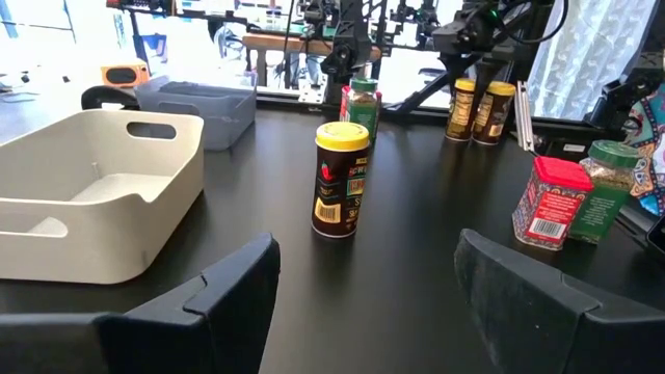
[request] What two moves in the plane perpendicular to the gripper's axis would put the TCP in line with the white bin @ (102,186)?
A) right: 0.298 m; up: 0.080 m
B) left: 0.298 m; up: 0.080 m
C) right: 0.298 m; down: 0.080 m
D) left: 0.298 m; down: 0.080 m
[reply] D)
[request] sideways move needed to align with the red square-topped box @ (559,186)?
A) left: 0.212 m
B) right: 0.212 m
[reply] B)
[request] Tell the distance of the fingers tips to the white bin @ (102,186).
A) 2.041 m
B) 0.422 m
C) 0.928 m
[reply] B)
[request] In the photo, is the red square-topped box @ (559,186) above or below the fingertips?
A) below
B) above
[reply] B)
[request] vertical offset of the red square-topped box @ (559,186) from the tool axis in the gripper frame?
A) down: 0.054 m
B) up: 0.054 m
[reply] A)
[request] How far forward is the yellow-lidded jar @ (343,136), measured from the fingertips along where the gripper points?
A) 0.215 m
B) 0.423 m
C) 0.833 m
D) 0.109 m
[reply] A)
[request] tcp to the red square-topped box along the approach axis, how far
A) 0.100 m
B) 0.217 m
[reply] B)
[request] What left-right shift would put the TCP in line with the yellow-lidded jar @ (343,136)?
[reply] Left: 0.004 m.
